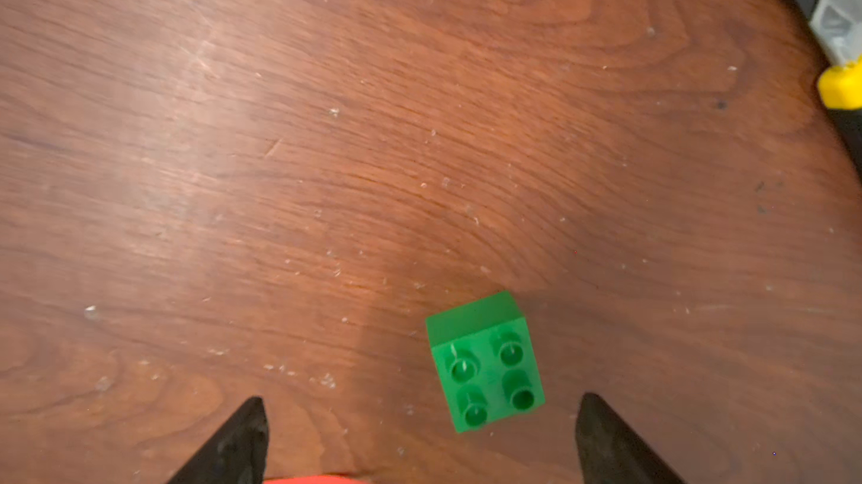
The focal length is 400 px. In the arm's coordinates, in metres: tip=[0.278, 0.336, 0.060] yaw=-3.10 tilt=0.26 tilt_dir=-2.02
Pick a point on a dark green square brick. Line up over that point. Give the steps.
Dark green square brick: pixel (477, 336)
Where the gripper would land: (410, 310)
Offset right in the image ~ 0.019 m
Offset up in the image ~ 0.002 m
Image right, in the arm's axes = (cos(yaw), sin(yaw)) = (cos(-3.10), sin(-3.10)) = (-0.999, -0.042)
Image up, in the arm's axes = (-sin(yaw), cos(yaw)) = (0.042, -0.999)
Move = offset right * image right + offset up * image up = 0.019 * (-0.999, -0.042) + 0.002 * (0.042, -0.999) = (-0.019, -0.003) m
Goal = tip + move = (0.278, 0.336) + (-0.019, -0.003) = (0.259, 0.333) m
Length of the move = sqrt((-0.019)**2 + (-0.003)**2) = 0.019 m
Lined up before the move (within 0.02 m)? 0.019 < 0.02, so yes
